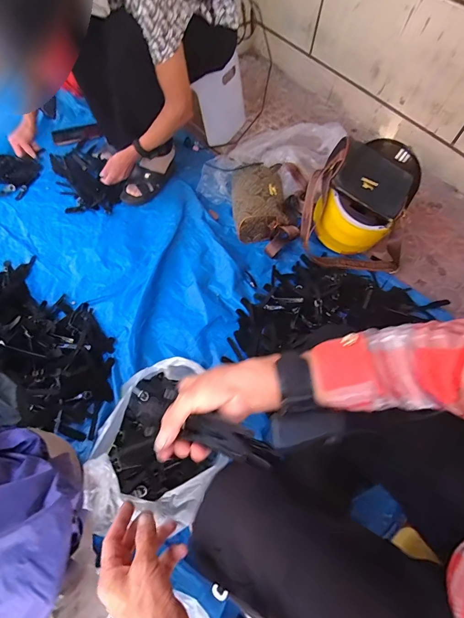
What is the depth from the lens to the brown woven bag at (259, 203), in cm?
99.4
